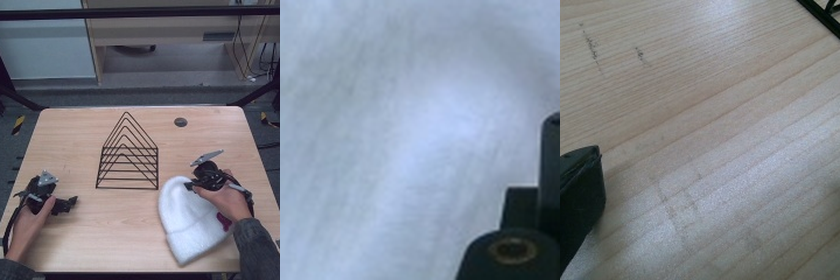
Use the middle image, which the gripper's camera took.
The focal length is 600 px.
**Question:** What's the distance from my viewpoint to the surface at 350,144?
**Answer:** 0.148 meters

**Question:** What's the depth to the beanie at pixel 330,201?
**Answer:** 0.146 meters

**Question:** Estimate the distance from the camera to the surface at 514,248.
**Answer:** 0.072 meters

**Question:** So how far away from us is the surface at 281,193 in this picture?
**Answer:** 0.149 meters

**Question:** How far is the surface at 306,132 from me, looking through this camera?
**Answer:** 0.150 meters

**Question:** How far is the surface at 336,119 from me, looking through this camera?
**Answer:** 0.148 meters

**Question:** How far away from the viewer does the surface at 317,188 sit?
**Answer:** 0.147 meters

